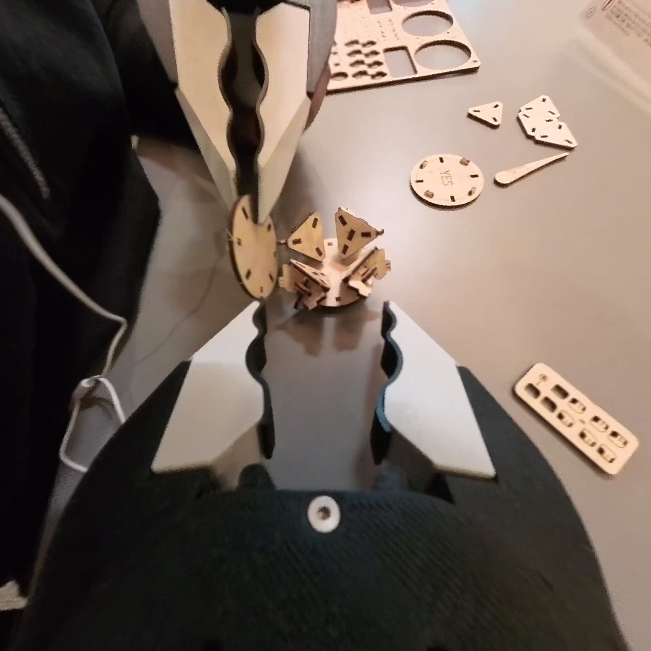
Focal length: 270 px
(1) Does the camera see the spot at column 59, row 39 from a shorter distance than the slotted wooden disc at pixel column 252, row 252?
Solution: No
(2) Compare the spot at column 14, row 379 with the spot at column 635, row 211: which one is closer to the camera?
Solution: The spot at column 14, row 379
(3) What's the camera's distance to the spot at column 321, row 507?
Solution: About 5.2 centimetres
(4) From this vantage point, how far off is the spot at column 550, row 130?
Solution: About 21.7 centimetres
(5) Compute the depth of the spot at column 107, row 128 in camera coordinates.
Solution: About 19.7 centimetres
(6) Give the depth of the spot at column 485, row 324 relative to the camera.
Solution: About 16.5 centimetres
